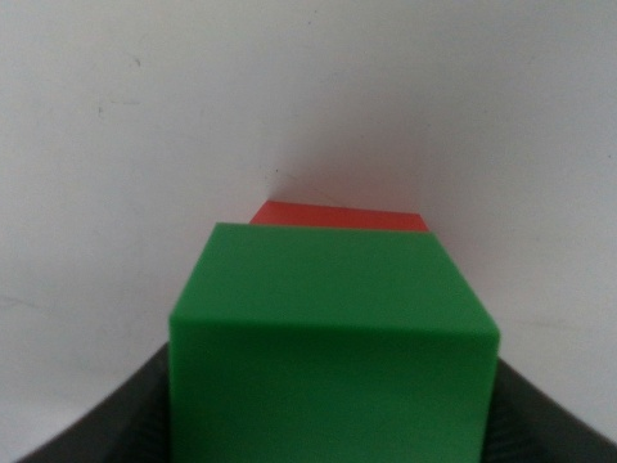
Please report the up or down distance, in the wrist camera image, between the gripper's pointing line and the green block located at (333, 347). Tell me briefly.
Should be 0.9 in up.

